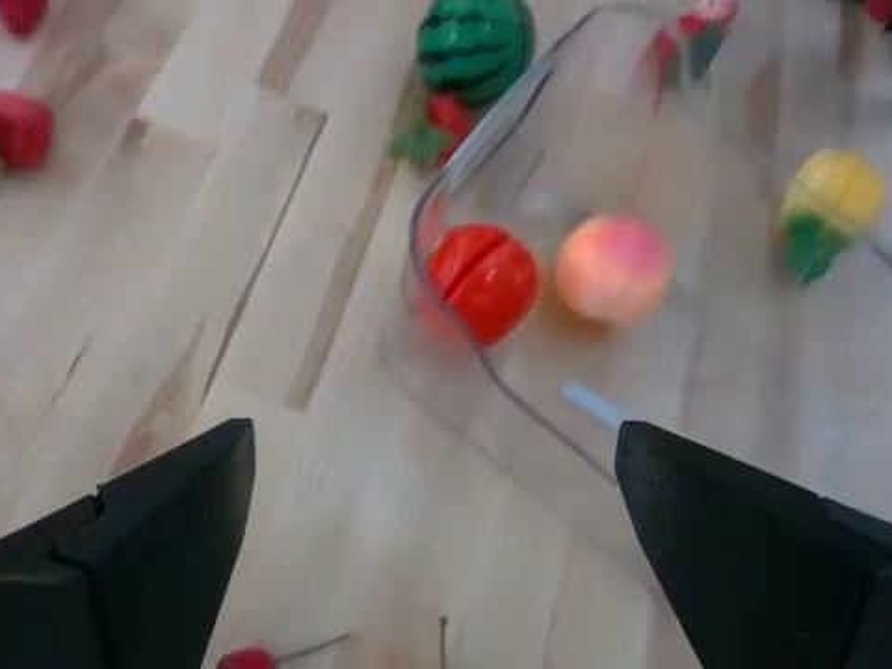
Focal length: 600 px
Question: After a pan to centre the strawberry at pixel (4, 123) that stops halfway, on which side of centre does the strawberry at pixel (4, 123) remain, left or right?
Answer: Left

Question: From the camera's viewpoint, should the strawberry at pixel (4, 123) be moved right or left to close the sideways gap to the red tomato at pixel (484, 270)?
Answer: Right

